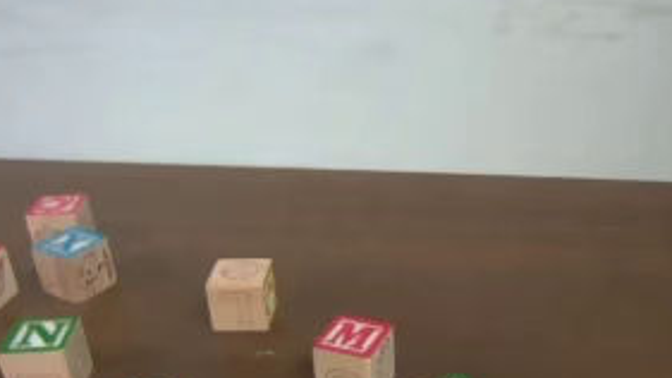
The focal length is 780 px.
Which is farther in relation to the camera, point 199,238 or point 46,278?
point 199,238

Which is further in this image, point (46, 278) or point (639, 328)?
point (46, 278)

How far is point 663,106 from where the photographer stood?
1.879 ft

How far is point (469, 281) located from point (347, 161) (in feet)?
0.662

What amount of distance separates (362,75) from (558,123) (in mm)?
156

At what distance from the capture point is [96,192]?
63.5 centimetres

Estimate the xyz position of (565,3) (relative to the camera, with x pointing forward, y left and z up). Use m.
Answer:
(0.557, -0.167, 0.135)

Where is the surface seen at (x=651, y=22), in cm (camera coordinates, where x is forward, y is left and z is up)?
(54.9, -23.0, 12.3)

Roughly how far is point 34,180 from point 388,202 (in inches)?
11.07

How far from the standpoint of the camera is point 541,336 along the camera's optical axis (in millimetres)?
417

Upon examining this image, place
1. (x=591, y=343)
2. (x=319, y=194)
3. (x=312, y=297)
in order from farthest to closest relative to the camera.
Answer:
(x=319, y=194), (x=312, y=297), (x=591, y=343)

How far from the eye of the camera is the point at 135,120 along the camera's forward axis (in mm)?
671

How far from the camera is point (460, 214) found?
1.852 ft

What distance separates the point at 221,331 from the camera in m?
0.445

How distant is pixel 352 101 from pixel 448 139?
0.080 m

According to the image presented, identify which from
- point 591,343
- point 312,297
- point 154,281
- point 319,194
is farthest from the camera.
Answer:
point 319,194

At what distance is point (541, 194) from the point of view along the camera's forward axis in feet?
1.928

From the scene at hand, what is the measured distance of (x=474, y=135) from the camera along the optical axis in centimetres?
61.6

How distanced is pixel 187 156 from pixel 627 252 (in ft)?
1.203

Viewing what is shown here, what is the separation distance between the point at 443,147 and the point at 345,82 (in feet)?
0.300

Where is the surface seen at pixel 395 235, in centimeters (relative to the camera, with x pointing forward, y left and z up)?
(53.9, -4.3, -3.2)

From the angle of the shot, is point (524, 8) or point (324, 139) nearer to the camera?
point (524, 8)

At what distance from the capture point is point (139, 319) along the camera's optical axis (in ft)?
1.520
